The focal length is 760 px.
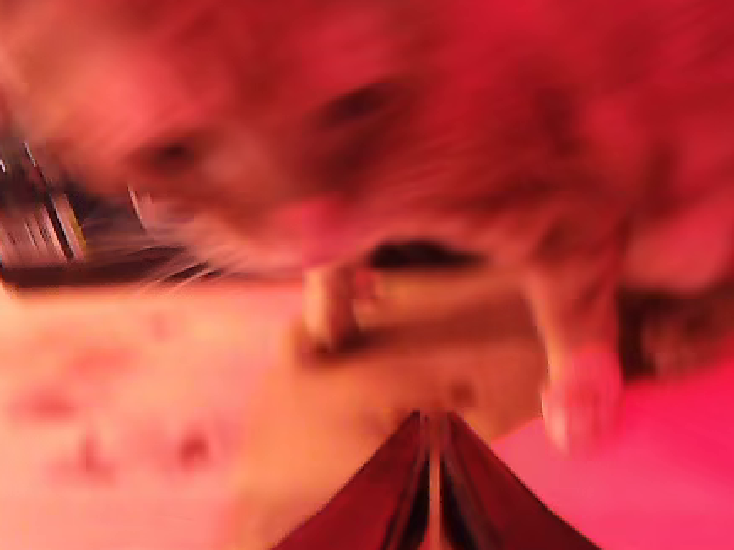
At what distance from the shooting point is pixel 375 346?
0.460 metres

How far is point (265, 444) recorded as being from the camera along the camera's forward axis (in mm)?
417

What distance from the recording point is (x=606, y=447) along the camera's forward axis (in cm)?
35.3

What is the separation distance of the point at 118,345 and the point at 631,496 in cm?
35.4

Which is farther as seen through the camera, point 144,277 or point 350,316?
point 144,277

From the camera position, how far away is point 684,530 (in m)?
0.308

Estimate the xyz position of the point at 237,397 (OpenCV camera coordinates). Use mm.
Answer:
(-76, 72, 456)

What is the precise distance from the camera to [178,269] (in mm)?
563

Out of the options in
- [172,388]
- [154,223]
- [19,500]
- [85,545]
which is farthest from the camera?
[154,223]

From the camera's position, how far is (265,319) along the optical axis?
0.514 metres

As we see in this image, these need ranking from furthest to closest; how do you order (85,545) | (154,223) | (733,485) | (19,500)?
1. (154,223)
2. (19,500)
3. (85,545)
4. (733,485)

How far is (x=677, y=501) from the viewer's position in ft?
1.051

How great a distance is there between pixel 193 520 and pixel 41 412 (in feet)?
0.533

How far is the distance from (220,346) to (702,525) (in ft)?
1.012

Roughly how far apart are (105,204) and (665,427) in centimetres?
39.5

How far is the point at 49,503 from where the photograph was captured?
0.423 metres

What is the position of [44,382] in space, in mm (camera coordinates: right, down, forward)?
(-211, 71, 521)

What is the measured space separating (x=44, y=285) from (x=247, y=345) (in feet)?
0.685

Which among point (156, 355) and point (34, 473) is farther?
point (156, 355)

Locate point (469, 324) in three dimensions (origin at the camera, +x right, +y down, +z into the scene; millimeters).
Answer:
(62, 30, 456)

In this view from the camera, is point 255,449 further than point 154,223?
No

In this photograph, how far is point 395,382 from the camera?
1.410ft

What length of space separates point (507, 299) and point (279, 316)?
0.502 feet
